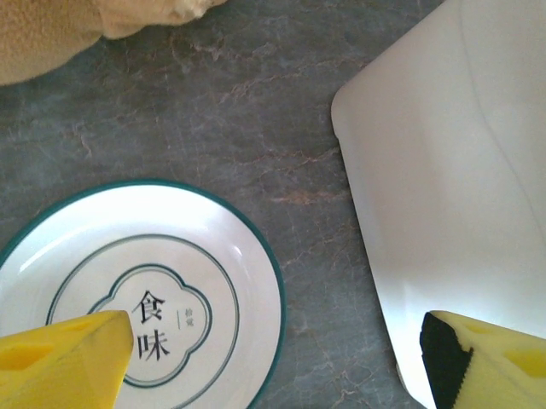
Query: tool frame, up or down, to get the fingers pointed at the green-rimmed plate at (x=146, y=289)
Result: To aim directly at the green-rimmed plate at (x=146, y=289), the end effector must shift, in its own frame, down.
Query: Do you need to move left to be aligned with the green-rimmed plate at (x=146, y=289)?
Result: yes
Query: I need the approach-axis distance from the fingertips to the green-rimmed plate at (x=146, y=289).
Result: The remaining forward travel before the fingers are even with the green-rimmed plate at (x=146, y=289) is 3.9 inches.
